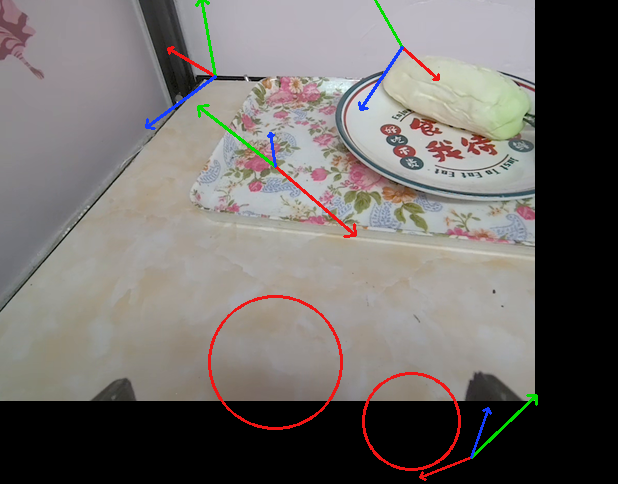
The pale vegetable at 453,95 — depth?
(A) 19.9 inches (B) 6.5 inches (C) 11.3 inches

(C) 11.3 inches

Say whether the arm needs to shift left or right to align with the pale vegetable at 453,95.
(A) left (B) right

(B) right

